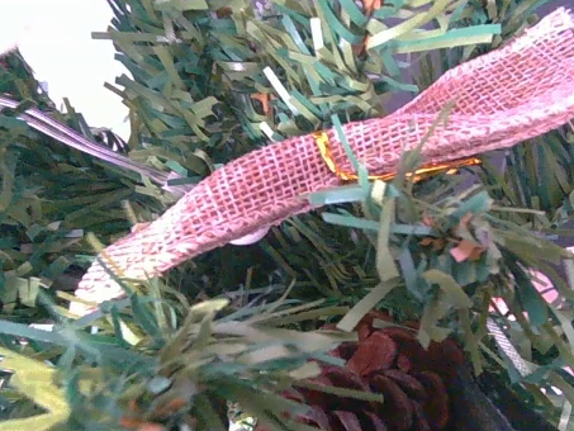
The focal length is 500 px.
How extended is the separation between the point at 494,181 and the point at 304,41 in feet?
0.23

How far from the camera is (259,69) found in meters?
0.11

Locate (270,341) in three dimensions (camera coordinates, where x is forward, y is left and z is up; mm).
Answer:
(61, 2, -15)

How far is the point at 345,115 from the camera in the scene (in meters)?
0.10

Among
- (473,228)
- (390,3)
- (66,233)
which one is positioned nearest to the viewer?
(473,228)

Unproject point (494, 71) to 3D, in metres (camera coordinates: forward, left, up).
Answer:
(0.103, -0.045, 0.031)

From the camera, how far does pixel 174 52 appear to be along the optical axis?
0.324 feet

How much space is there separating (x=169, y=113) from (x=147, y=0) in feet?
0.09

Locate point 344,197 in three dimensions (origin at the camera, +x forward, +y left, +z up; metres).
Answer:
(0.068, -0.008, 0.003)

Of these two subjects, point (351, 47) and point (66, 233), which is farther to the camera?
point (66, 233)

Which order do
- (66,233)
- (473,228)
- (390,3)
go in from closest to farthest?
(473,228)
(390,3)
(66,233)

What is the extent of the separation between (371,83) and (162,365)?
6.5 cm

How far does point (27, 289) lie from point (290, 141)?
6.2cm

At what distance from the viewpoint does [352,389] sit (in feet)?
0.27

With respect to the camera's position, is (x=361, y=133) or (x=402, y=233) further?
(x=361, y=133)

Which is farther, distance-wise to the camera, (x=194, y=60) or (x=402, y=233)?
(x=194, y=60)

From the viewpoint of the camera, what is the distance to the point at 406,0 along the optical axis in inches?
3.34

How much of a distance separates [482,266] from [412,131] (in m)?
0.04

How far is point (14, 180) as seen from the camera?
0.11 meters

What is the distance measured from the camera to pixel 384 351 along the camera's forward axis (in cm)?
9.0

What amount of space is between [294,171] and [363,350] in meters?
0.04

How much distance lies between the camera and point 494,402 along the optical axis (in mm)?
71

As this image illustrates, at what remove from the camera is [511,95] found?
0.324 feet
